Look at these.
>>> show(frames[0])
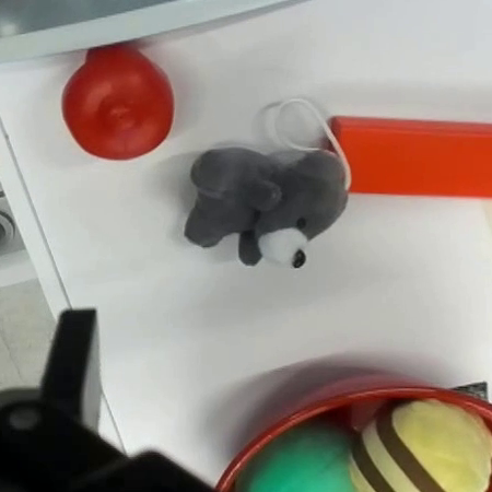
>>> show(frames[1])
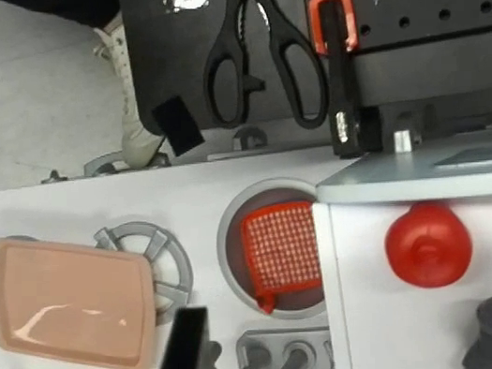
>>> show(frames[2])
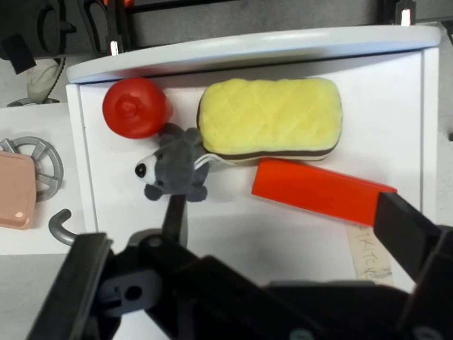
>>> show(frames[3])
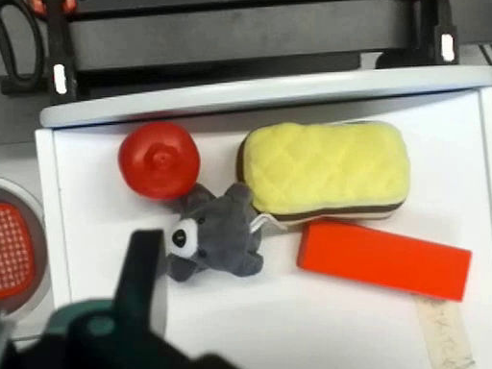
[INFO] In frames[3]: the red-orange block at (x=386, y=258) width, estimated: 1 inch
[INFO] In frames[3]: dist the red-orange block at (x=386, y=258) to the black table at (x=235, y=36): 9 inches
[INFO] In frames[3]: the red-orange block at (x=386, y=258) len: 4 inches
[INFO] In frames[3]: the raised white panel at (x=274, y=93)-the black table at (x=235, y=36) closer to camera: the raised white panel
